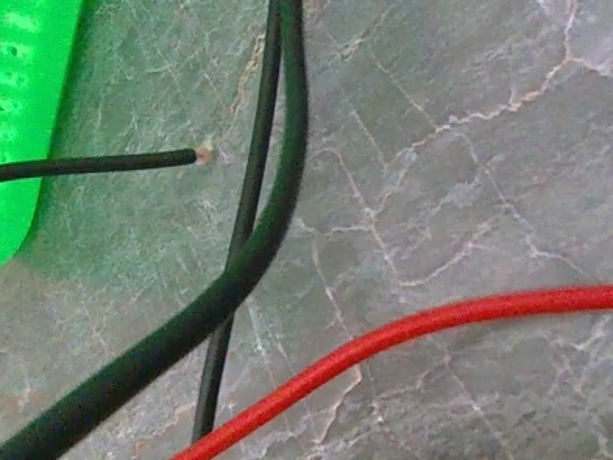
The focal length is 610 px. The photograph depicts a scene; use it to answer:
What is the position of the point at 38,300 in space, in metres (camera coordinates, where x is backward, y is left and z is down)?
(-0.198, 0.082, 0.022)

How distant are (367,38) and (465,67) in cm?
2.2

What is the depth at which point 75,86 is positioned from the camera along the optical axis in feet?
0.61

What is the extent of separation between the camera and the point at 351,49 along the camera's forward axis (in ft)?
0.36

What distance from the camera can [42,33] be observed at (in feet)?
0.55

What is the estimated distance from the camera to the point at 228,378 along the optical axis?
12.8 cm

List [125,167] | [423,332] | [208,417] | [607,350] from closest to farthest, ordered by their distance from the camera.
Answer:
[607,350] → [423,332] → [208,417] → [125,167]

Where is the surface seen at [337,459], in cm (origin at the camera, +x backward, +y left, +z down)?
(-10.5, -0.5, 4.0)

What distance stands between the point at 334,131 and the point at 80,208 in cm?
9.8

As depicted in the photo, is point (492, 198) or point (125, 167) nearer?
point (492, 198)

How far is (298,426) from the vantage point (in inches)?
4.44

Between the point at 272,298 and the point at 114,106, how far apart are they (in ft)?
0.26

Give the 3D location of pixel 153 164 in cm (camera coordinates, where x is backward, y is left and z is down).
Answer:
(-14.8, 3.5, -1.5)

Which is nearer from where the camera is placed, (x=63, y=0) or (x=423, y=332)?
(x=423, y=332)

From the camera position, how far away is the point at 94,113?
0.18 m

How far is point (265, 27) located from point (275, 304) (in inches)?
2.20

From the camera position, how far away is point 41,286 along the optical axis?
19.7cm

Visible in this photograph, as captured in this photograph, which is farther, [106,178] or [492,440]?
[106,178]

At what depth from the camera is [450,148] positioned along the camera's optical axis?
93 mm

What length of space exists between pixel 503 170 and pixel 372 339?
3.5 cm

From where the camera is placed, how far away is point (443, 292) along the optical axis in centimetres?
9.2

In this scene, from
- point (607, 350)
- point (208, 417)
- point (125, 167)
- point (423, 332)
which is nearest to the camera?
point (607, 350)

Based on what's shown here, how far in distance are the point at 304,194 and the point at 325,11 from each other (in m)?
0.03
